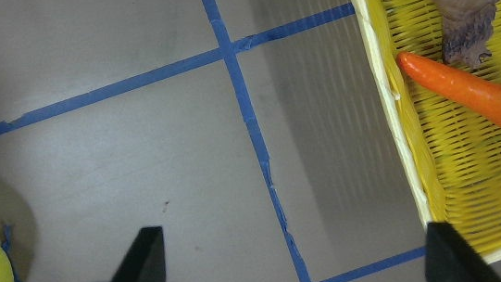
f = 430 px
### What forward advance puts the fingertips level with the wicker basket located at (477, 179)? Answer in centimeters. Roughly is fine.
Approximately 21 centimeters

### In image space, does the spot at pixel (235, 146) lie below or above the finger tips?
Above

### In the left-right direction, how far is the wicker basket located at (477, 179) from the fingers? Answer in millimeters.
173 millimeters to the right

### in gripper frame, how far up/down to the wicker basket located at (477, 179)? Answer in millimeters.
50 millimeters down

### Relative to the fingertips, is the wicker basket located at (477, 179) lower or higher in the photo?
Higher

